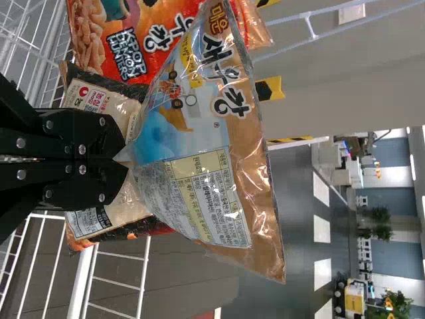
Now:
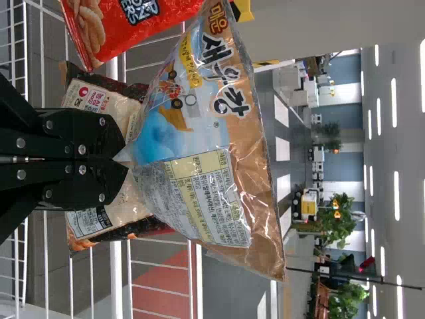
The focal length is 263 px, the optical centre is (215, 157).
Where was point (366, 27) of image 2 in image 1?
[401, 109]
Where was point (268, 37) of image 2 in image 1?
[300, 114]
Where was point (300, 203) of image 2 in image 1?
[343, 296]
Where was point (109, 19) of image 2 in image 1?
[105, 75]
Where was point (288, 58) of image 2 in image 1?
[322, 134]
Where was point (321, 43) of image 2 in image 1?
[354, 122]
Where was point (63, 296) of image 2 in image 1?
out of view
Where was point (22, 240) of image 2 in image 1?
[7, 271]
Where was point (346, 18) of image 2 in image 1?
[377, 100]
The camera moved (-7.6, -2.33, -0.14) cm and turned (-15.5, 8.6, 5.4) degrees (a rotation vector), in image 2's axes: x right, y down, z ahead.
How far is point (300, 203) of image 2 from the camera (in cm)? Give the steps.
Same point in image 1: (343, 296)
Lens distortion: small
Without the rotation = (343, 296) rotated by (15.5, -8.6, -5.4) degrees = (296, 201)
Disparity in x = 296 - 300 = -4 px, too small to triangulate
Depth by eye ≈ 698.8 cm
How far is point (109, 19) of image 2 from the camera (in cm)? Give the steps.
Same point in image 1: (105, 75)
Lens distortion: small
Without the rotation = (105, 75) rotated by (15.5, -8.6, -5.4) degrees = (22, -9)
Disparity in x = 22 - 109 = -87 px
Pixels from centre = 22 - 215 = -193 px
Depth = (focal length × move right - pixels from centre × move ahead) / disparity = (263 × (-7.6) - (-193) × (-0.14)) / (-87) = (-1998.8 - 27.02) / (-87) = -2025.82 / (-87) = 23.3 cm
